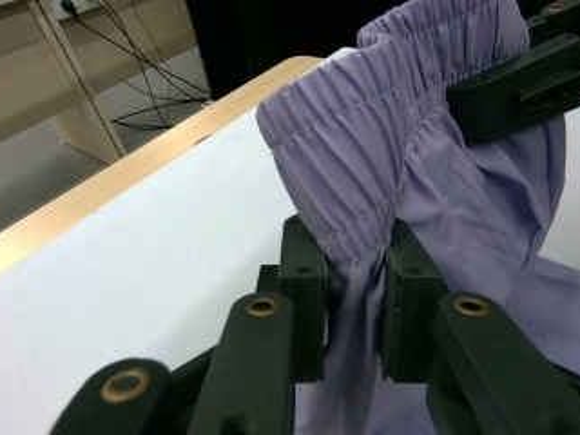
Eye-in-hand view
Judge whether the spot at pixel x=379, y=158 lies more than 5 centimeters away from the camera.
yes
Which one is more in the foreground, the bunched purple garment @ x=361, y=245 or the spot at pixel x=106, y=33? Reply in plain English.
the bunched purple garment @ x=361, y=245
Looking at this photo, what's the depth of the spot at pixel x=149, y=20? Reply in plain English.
I'd say 154 centimeters.
